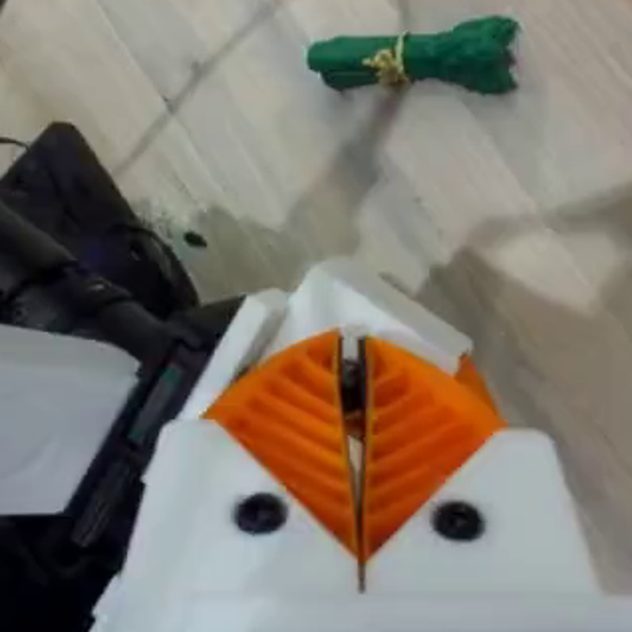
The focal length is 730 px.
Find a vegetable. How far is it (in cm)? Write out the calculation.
Location: (416, 58)
Opposite edges: (305, 55), (513, 55)
Apparent size = 513 - 305 = 208 px
Actual size ≈ 10.1 cm
Distance = focal length × actual size / apparent size = 730 × 10.1 / 208 = 35.4 cm
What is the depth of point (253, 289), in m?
0.425
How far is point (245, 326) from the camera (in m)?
0.206
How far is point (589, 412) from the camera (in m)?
0.369
